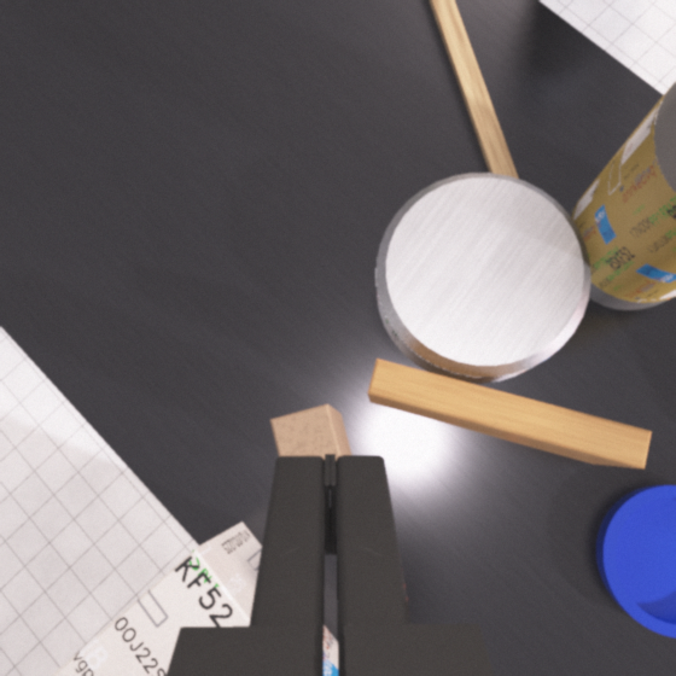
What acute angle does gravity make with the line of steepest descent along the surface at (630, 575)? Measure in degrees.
90
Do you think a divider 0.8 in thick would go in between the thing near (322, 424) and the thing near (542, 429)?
no
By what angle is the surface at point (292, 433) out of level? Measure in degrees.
0
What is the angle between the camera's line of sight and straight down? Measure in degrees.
11
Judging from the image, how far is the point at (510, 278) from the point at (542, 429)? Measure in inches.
2.4
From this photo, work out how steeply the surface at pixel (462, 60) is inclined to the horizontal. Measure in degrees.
0
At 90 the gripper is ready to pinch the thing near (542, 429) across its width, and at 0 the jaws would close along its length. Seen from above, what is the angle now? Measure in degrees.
16
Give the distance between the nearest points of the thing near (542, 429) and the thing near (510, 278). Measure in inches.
0.2
